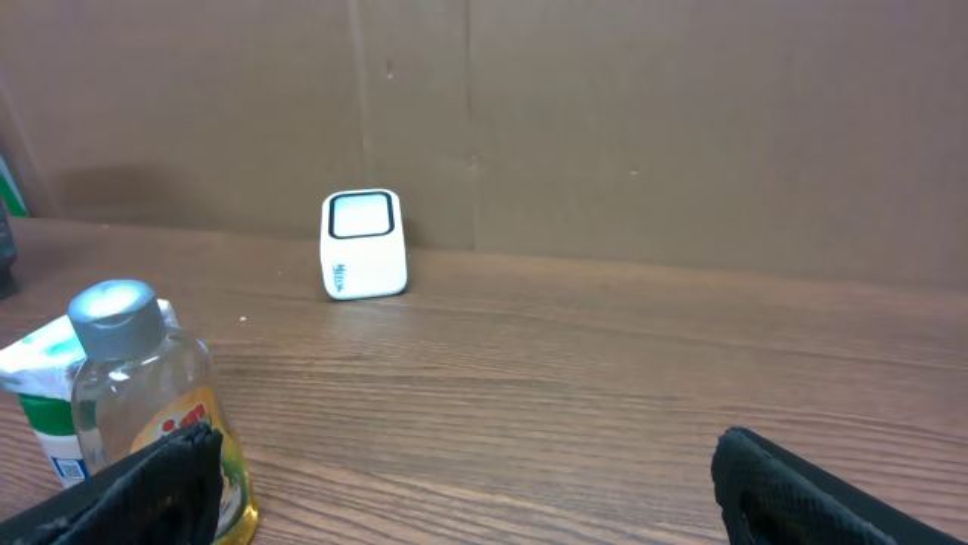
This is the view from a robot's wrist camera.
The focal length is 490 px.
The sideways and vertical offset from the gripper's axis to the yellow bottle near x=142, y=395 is 14.9 centimeters left and 6.9 centimeters down.
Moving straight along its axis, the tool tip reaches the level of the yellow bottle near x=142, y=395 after 10.0 centimeters.
